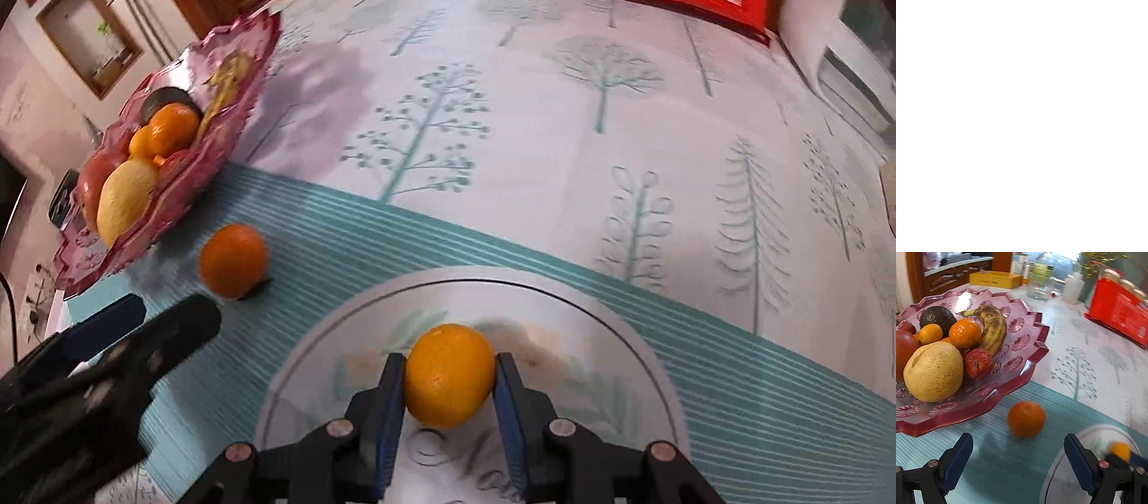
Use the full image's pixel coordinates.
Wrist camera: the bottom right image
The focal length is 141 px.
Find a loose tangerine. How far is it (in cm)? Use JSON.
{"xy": [1026, 419], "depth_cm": 13.4}
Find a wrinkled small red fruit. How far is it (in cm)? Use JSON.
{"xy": [979, 363], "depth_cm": 13.6}
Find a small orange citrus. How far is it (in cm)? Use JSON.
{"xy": [930, 334], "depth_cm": 14.8}
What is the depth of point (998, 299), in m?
0.202
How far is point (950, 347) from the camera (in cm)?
12.0
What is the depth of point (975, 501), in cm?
11.4
